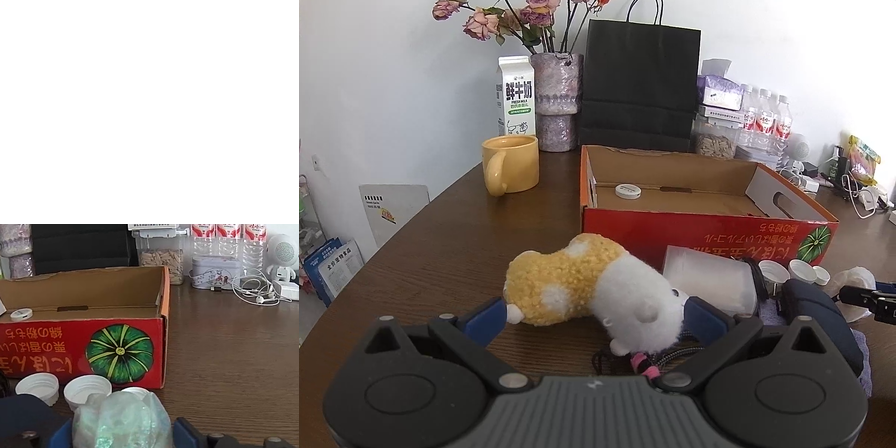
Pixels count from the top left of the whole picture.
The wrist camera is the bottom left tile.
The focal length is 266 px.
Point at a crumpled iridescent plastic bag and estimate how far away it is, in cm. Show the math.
Position in the image: (123, 438)
Endpoints: (72, 439), (172, 439)
Size in the image = 172 − 72 = 100 px
Physical size ≈ 4.9 cm
Depth = focal length × physical size / size in the image = 266 × 4.9 / 100 = 13.0 cm
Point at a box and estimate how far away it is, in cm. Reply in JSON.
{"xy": [38, 345], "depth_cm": 23.4}
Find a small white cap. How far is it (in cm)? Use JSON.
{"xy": [21, 314], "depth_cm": 43.2}
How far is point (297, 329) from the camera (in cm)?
33.4
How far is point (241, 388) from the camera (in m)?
0.231
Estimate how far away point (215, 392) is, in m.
0.232
